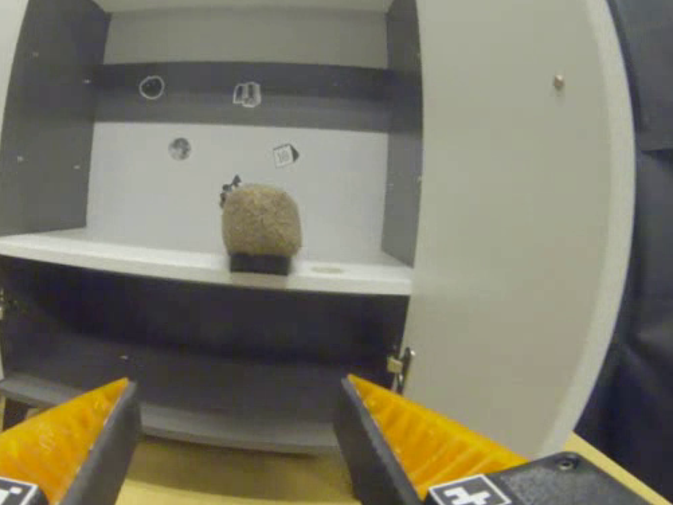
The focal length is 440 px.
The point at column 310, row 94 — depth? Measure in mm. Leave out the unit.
633

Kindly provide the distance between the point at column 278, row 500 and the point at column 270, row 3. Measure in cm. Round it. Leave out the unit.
81

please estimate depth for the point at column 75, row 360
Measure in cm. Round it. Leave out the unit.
49

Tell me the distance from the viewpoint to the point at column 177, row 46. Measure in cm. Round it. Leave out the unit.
61

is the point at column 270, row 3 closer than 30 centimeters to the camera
no

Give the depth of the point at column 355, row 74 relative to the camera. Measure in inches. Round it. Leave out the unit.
25

